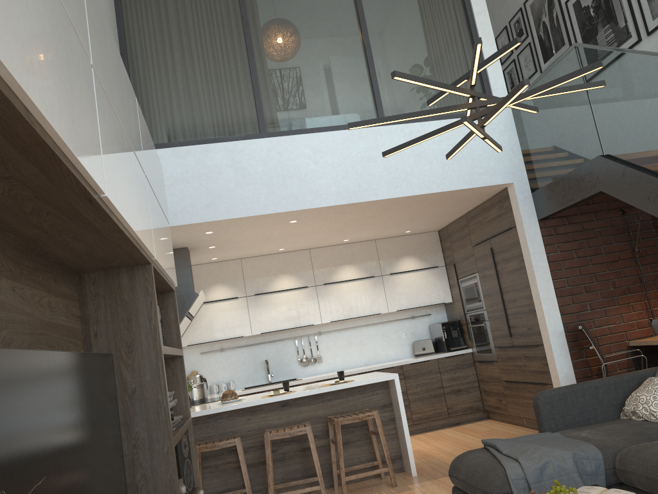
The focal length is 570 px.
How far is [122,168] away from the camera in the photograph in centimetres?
191

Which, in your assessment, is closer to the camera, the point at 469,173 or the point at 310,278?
the point at 469,173

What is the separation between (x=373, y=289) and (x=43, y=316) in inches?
215

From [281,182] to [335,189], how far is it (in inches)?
19.3

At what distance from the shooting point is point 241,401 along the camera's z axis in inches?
193

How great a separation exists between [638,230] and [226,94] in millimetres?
4060

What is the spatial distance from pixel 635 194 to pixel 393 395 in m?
2.52

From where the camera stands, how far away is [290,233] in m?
6.03

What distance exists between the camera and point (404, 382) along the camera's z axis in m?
6.74

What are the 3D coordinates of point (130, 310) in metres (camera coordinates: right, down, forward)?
(-0.85, 0.27, 2.45)

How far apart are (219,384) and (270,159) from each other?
123 inches

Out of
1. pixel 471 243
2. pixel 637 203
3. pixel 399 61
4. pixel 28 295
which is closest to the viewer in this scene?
pixel 28 295

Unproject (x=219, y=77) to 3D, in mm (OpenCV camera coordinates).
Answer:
(-1006, -1555, 5233)

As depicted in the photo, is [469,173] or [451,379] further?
[451,379]

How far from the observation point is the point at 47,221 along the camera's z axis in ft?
5.32

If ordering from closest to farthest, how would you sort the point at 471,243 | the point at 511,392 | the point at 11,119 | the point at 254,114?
the point at 11,119 < the point at 254,114 < the point at 511,392 < the point at 471,243

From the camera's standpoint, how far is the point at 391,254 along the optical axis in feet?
24.0

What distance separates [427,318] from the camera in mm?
7549

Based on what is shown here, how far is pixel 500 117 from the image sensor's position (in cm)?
557

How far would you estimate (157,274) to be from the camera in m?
2.81

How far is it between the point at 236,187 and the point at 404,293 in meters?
3.05

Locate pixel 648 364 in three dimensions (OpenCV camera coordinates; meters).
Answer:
(2.97, 1.09, 5.29)

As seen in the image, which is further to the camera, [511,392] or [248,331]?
[248,331]
